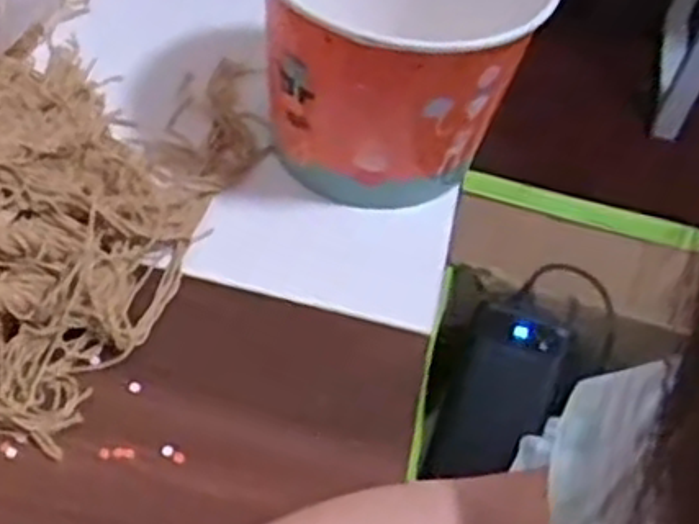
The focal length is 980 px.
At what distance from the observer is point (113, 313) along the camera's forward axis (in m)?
0.51

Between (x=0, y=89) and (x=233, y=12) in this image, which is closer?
(x=0, y=89)

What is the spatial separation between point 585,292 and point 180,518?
0.45m

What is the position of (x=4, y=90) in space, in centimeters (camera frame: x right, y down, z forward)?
(-20.8, -10.4, 57.0)

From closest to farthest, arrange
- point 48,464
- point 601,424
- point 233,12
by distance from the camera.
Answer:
1. point 601,424
2. point 48,464
3. point 233,12

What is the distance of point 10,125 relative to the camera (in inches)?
21.59

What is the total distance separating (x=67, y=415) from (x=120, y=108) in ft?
0.80

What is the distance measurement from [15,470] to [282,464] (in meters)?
0.13

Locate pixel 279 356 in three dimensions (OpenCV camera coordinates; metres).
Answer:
(-0.038, 0.051, 0.533)

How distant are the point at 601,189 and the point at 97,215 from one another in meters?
1.81

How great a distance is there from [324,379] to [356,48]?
173 mm

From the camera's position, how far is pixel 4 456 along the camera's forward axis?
463 millimetres

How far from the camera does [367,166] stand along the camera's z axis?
583mm

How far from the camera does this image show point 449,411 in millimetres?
786

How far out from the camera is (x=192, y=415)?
0.50m

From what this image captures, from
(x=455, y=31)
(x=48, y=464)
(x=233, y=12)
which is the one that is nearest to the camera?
(x=48, y=464)

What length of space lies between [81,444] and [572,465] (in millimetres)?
231

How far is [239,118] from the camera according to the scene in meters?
0.65

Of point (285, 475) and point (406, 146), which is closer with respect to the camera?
point (285, 475)

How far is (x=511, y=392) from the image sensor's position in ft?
2.57

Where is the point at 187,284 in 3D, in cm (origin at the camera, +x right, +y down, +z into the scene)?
(-9.1, 1.2, 54.8)

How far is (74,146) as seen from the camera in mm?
571
